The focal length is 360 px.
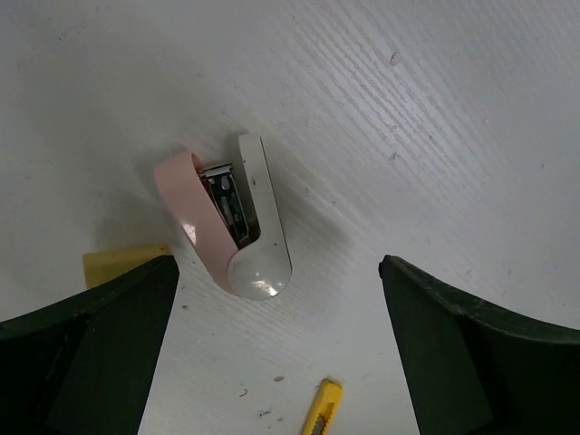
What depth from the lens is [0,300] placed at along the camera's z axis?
158mm

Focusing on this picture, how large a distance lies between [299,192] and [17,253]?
0.12 m

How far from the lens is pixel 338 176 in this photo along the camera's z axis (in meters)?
0.16

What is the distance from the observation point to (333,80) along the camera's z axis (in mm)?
144

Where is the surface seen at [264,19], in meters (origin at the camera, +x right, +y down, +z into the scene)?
(-0.011, -0.076, 0.132)

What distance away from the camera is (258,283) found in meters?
0.14

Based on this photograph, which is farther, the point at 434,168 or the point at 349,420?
the point at 349,420

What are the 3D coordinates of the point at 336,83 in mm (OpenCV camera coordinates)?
(18, -57, 145)

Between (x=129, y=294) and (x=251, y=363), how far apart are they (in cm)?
10.8

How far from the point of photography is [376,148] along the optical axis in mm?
157

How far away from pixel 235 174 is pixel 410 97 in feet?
0.27

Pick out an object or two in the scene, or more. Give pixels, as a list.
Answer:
- tan eraser (122, 265)

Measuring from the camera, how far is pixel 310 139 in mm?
152

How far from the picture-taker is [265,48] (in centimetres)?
13.6

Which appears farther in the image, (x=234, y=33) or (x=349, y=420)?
(x=349, y=420)

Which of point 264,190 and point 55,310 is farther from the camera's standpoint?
point 264,190

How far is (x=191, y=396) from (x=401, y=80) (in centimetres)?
19.3

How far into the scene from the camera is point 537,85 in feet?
0.52
